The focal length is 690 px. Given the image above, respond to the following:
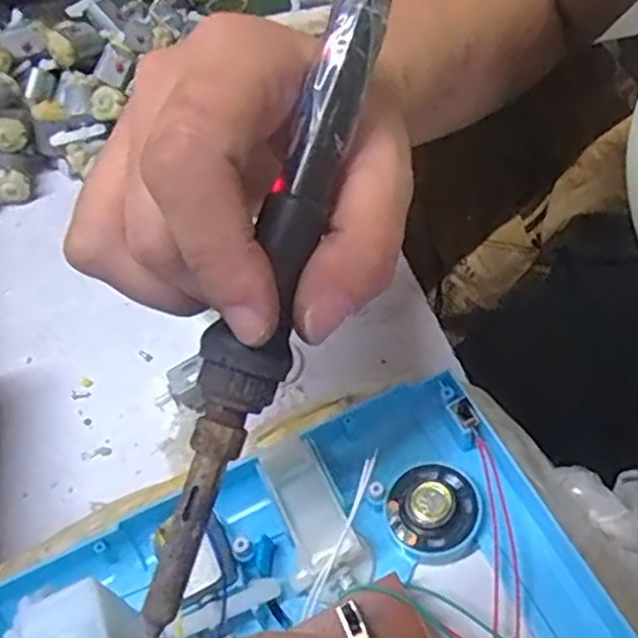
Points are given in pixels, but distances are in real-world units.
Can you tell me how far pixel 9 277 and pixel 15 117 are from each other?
0.101 m

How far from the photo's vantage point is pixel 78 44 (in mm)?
414

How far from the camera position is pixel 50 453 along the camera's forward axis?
291 mm

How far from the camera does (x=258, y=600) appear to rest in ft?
0.680

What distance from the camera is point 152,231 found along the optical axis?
0.172 meters

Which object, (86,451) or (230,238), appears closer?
(230,238)

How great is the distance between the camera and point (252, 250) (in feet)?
0.512

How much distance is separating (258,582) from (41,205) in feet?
0.873

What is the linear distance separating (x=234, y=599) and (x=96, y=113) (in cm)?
27.7

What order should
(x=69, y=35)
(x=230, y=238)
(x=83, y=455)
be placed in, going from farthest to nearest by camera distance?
(x=69, y=35) > (x=83, y=455) > (x=230, y=238)

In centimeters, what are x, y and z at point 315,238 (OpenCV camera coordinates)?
(0.0, -2.1, 17.7)

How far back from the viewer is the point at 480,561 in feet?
0.695

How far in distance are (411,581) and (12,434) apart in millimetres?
178

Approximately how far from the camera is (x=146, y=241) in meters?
0.173

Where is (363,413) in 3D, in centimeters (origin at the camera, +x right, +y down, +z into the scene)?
(1.6, 3.2, 23.3)

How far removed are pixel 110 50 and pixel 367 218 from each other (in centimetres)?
30.9

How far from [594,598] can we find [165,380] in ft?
0.627

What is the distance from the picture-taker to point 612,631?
0.191 m

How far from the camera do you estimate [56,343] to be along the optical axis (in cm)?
32.7

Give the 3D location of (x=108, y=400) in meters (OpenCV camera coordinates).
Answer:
(-0.088, 0.035, 0.305)

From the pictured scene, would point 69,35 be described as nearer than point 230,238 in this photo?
No

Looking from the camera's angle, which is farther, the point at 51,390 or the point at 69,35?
the point at 69,35

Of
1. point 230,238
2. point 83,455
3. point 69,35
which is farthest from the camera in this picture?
point 69,35
